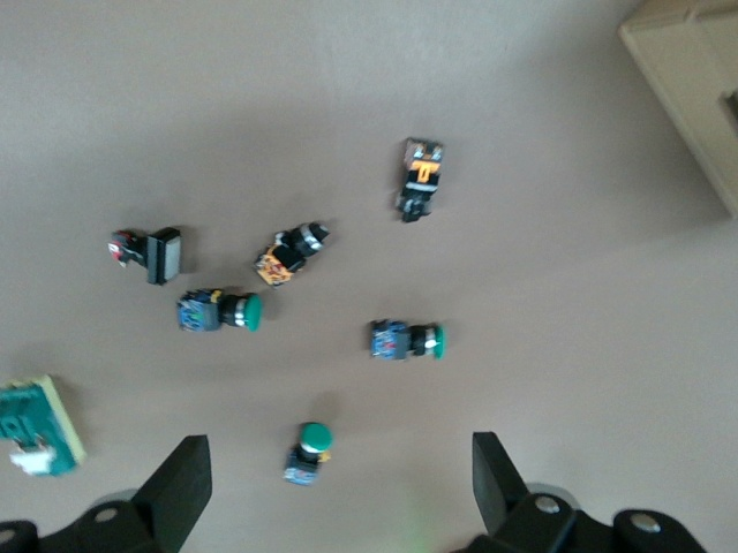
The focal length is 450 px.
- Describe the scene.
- Several small toy figures lie scattered on a plain, pale grey surface, seen from above. Two black gripper fingers reach in from the bottom edge. A teal object sits at the left edge and a beige, box-like object is in the top right corner.
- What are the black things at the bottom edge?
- Gripper fingers
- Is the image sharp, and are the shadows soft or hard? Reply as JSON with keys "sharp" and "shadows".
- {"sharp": false, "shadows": "soft"}
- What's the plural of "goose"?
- Geese
- distance from camera to the point at (37, 427)?
- 0.478 metres.
